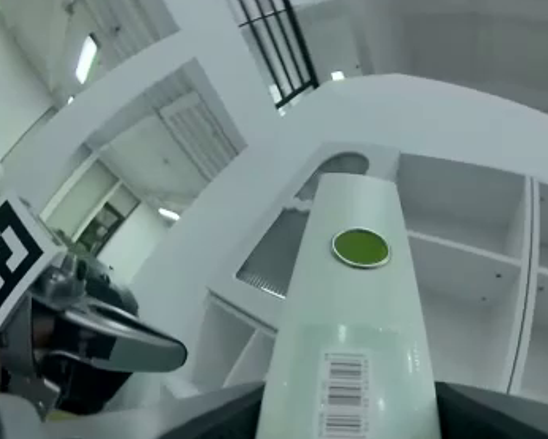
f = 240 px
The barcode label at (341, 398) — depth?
Around 6.6 cm.
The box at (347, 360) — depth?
Around 7.7 cm.
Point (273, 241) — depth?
Around 64.5 cm.
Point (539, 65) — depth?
Around 195.4 cm.
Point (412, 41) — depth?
Around 333.0 cm.
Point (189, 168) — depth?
Around 329.5 cm.
